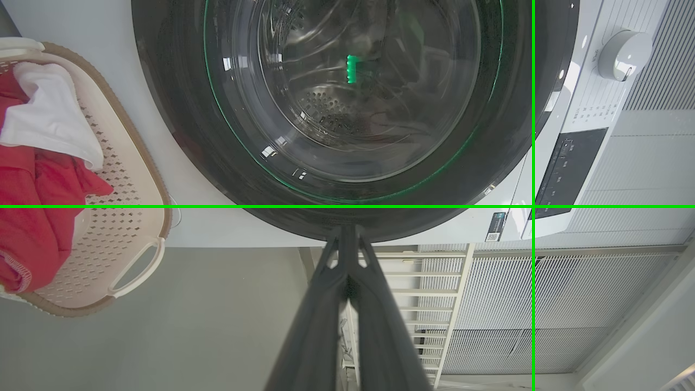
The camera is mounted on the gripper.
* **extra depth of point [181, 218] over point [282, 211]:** 91 millimetres
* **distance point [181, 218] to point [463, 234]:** 568 millimetres
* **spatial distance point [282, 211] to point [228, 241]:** 193 millimetres
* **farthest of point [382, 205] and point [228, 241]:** Point [228, 241]
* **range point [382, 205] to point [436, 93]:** 185 millimetres
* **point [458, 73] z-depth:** 364 millimetres
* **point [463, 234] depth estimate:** 503 millimetres
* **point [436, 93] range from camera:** 385 millimetres
